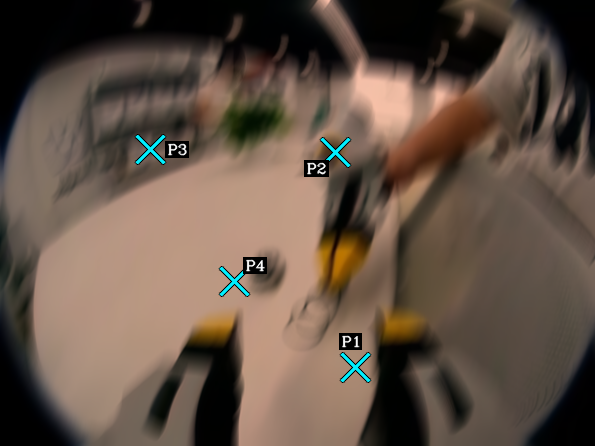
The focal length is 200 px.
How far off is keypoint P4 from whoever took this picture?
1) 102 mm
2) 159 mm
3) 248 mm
3
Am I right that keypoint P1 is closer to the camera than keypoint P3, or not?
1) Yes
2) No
1
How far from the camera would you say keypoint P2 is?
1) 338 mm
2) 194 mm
2
